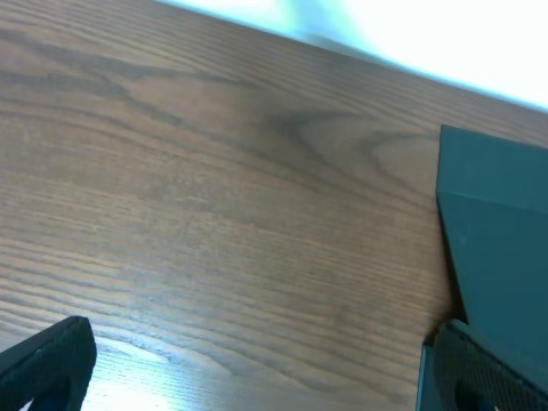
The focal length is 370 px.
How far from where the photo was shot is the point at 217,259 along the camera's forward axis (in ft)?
1.183

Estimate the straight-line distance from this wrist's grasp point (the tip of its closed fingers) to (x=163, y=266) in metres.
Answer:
0.276

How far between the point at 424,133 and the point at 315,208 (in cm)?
15.5

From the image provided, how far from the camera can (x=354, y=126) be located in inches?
16.03

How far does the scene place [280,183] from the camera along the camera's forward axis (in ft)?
1.256

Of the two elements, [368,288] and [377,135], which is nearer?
[368,288]

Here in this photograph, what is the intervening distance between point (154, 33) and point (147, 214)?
0.627 ft

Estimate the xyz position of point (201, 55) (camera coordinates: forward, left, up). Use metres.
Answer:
(0.389, 0.077, 0.159)

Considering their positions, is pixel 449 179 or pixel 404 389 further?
pixel 449 179

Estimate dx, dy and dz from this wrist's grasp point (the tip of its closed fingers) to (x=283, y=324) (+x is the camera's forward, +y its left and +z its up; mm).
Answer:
(267, -13, -82)

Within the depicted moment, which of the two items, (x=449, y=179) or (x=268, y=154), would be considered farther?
(x=449, y=179)

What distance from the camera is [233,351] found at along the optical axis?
13.79 inches

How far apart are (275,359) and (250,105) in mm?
256

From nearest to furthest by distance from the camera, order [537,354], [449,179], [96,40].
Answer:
[537,354] → [96,40] → [449,179]

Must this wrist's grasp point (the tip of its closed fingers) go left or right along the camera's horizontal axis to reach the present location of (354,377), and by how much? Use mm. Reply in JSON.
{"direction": "right", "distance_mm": 83}

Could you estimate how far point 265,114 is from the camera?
39.2cm

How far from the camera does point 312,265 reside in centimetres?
37.6

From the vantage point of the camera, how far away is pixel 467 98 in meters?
0.437

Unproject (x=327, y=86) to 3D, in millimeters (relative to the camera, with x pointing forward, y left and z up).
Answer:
(409, -58, 131)

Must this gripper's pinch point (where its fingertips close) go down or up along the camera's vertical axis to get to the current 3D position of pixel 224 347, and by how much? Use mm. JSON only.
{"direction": "down", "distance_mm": 101}

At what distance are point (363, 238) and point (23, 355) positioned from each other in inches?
13.80

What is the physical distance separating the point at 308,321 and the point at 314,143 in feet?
0.600

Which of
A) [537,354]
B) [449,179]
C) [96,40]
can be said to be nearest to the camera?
[537,354]

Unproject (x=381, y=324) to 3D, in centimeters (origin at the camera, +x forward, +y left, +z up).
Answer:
(37.9, -10.9, -12.1)

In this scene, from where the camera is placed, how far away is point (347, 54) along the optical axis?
0.422 m

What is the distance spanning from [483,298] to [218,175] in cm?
27.2

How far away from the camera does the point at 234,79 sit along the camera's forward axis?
39.1cm
